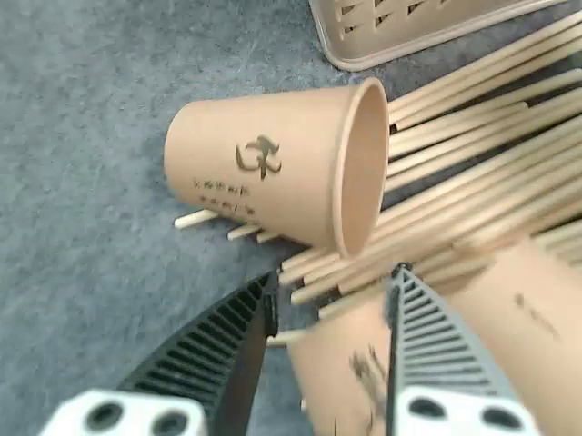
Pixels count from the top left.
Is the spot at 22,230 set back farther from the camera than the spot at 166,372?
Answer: Yes.
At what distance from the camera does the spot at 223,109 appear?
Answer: Approximately 0.181 meters.
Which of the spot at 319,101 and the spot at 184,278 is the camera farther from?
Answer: The more distant is the spot at 184,278.
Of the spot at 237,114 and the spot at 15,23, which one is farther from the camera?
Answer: The farther one is the spot at 15,23.
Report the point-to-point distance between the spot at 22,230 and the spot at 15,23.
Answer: Estimated: 0.154 meters.
